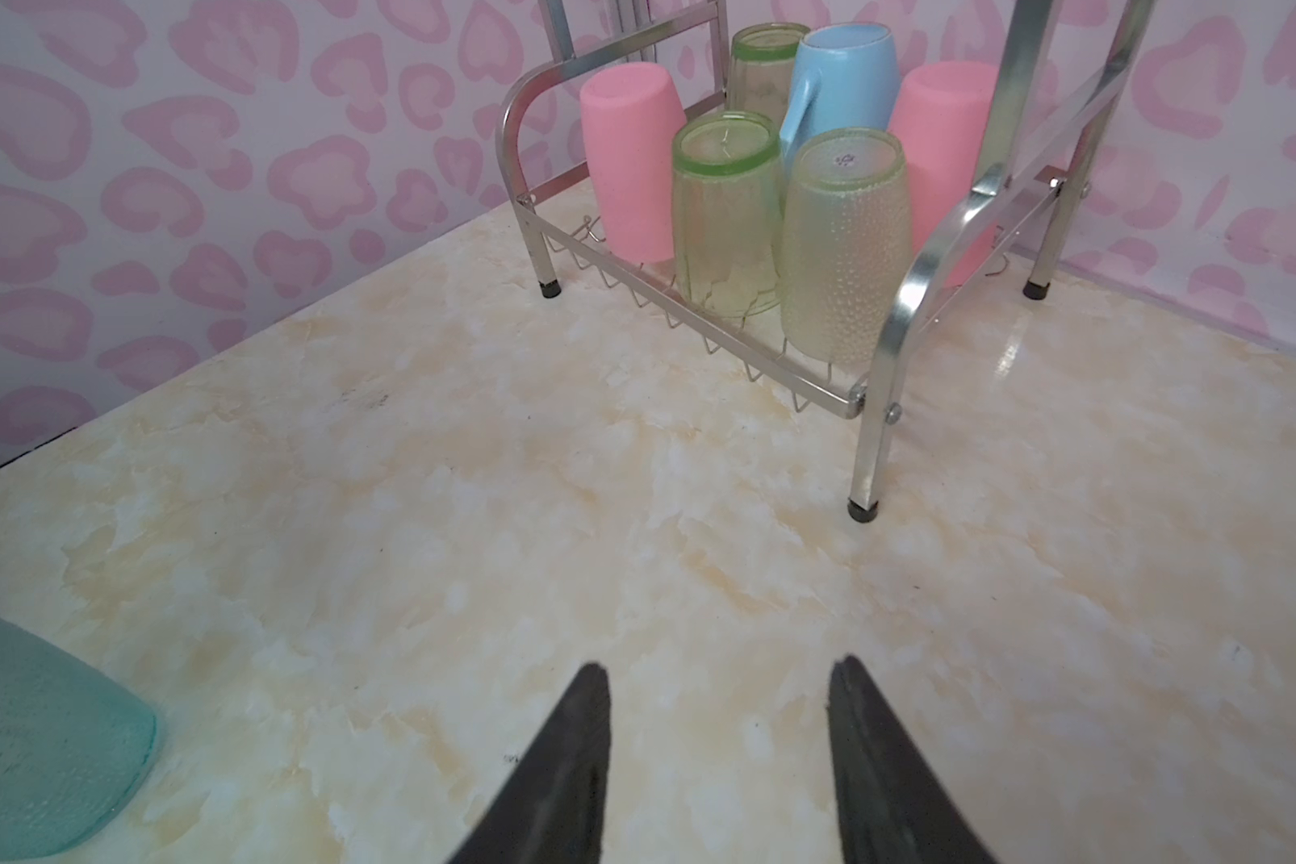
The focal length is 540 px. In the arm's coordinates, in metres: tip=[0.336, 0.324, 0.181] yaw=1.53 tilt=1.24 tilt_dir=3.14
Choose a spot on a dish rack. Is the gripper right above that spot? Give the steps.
Dish rack: at (909, 297)
Going straight down, the gripper lands at: (755, 837)
Gap right in the image ≈ 0.076 m
Gap up in the image ≈ 0.144 m
Image right, in the arm's axes = (cos(yaw), sin(yaw)) = (cos(1.53), sin(1.53)) = (0.041, 0.999)
Image up, in the arm's axes = (-sin(yaw), cos(yaw)) = (-0.999, 0.041)
Move = gap right × image right + gap up × image up = 0.076 × (0.041, 0.999) + 0.144 × (-0.999, 0.041) = (-0.141, 0.082) m
Goal = tip + move = (0.336, 0.324) + (-0.141, 0.082) = (0.195, 0.406) m
Length of the move = √((-0.141)² + 0.082²) = 0.163 m
Lined up (within 0.02 m)? 0.163 ≥ 0.02, so no
